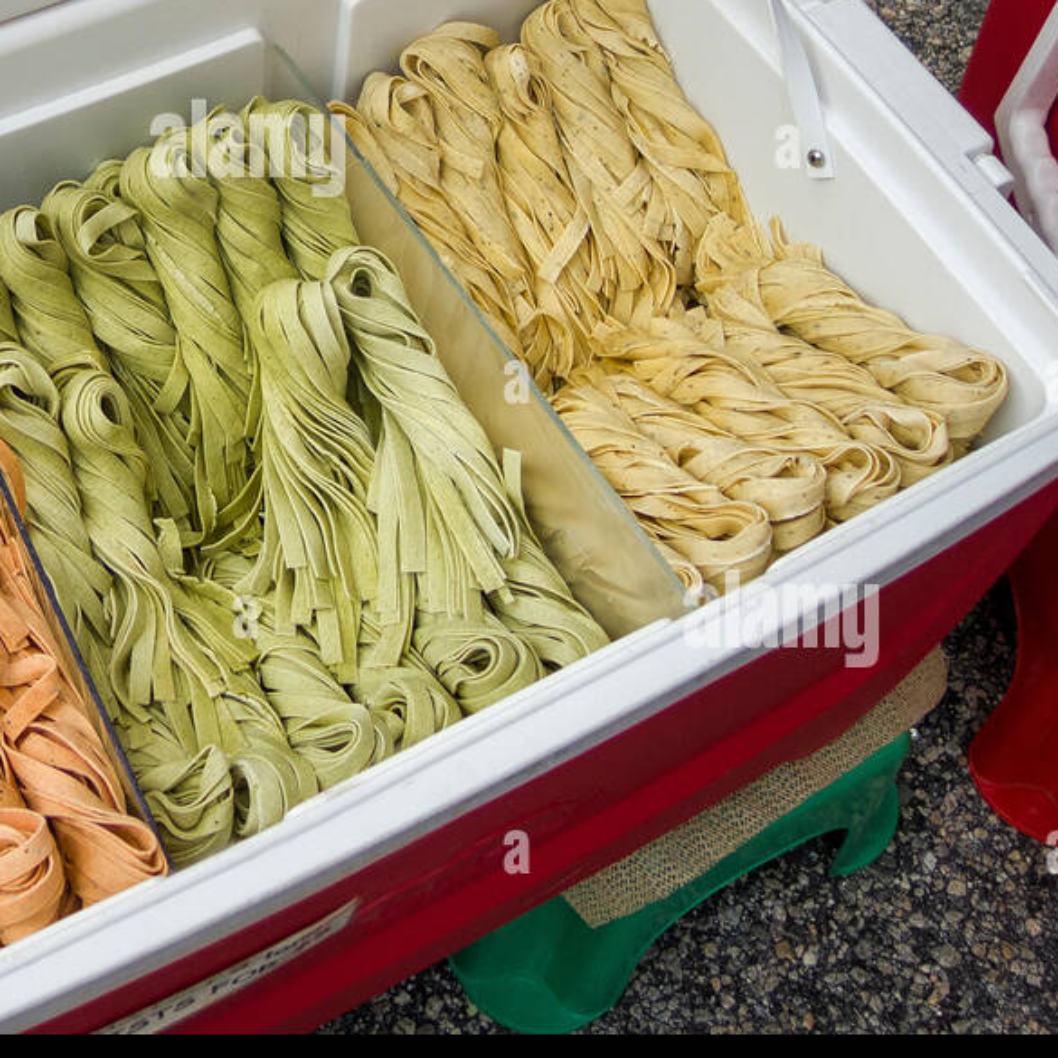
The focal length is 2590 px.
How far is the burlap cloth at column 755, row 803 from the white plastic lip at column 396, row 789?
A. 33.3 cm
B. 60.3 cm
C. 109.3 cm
A
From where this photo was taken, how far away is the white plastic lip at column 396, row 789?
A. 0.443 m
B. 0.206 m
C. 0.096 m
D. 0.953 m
D
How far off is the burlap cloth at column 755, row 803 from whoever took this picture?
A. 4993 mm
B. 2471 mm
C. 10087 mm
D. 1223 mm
D
